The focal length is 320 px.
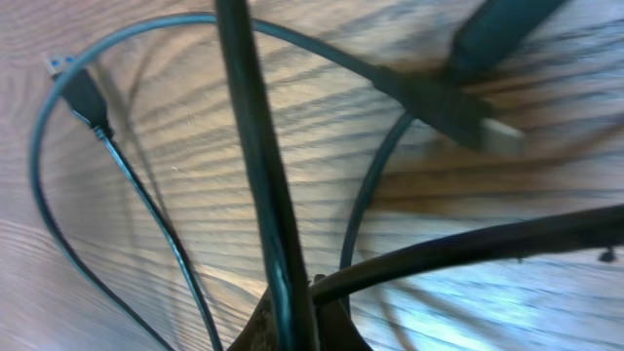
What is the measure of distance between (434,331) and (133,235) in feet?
0.586

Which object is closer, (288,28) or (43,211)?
(288,28)

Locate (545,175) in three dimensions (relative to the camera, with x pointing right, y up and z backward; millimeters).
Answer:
(67, -1, -88)

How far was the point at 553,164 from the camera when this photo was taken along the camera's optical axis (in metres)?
0.087

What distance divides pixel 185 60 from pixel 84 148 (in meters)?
0.112

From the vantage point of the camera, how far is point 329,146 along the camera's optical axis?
4.65 inches

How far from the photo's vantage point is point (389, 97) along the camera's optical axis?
4.04 inches

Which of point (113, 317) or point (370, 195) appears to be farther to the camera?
point (113, 317)

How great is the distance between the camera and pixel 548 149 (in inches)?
3.40

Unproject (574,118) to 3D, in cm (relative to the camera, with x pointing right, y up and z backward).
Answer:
(7.0, 1.5, -8.2)

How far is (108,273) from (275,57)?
0.206 metres

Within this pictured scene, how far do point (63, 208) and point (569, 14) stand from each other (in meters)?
0.301

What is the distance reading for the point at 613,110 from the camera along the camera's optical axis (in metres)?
0.078

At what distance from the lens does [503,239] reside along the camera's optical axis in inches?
3.60

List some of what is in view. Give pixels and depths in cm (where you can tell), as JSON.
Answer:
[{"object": "larger connector", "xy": [458, 109], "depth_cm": 9.2}, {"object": "plug", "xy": [86, 96], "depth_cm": 17.4}, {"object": "clamped strand", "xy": [255, 146]}]

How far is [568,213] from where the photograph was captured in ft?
0.287

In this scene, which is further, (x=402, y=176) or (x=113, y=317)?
(x=113, y=317)

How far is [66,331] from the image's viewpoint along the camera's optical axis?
0.971 feet
